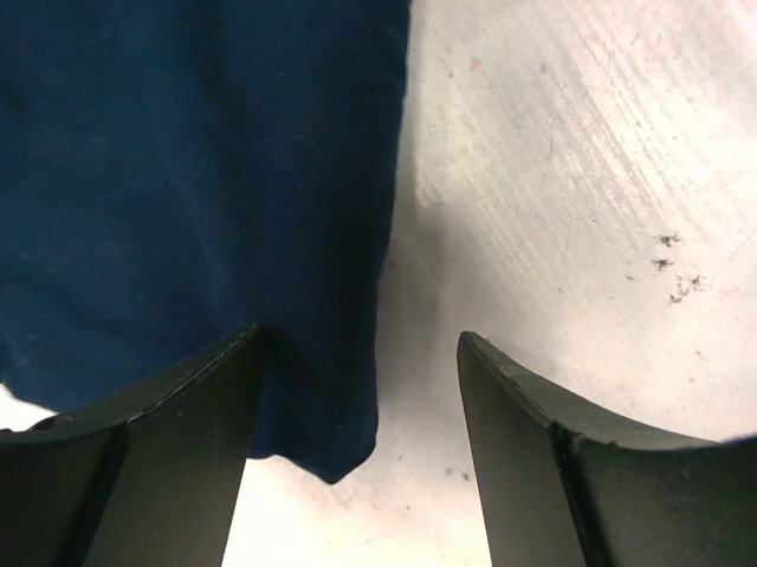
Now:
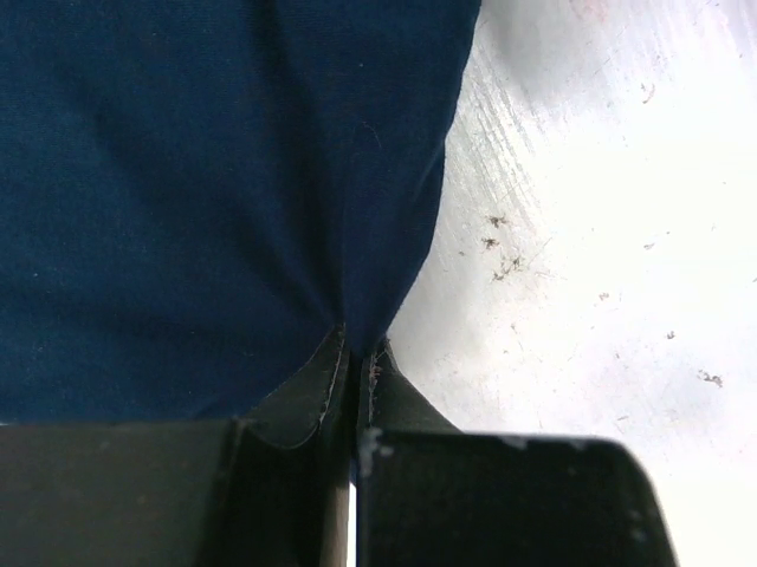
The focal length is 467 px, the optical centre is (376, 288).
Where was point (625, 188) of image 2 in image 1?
out of view
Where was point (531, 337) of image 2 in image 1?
[722, 362]
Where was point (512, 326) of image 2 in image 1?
[697, 352]
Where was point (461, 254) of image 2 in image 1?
[630, 279]
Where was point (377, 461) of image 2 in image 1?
on the gripper
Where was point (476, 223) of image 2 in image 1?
[644, 245]
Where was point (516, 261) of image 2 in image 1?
[695, 281]
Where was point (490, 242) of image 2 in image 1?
[662, 263]
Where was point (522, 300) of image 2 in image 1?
[706, 322]
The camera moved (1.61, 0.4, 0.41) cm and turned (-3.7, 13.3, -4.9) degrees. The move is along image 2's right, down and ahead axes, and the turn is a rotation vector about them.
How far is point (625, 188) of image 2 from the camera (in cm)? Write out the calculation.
Match in image 1: out of view, so can't triangulate
Depth ≈ 14.6 cm
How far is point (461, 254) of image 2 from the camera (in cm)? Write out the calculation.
Match in image 1: (630, 279)
Lens distortion: small
Corrected for the turn = (630, 279) rotated by (3.7, -13.3, 4.9) degrees = (505, 266)
Disparity in x = 505 − 461 = 44 px
Pixels from centre = 505 − 376 = 129 px
Depth = (focal length × move right − pixels from centre × move ahead) / disparity = (467 × 1.61 − 129 × 0.41) / 44 = (751.87 − 52.89) / 44 = 698.98 / 44 = 15.9 cm
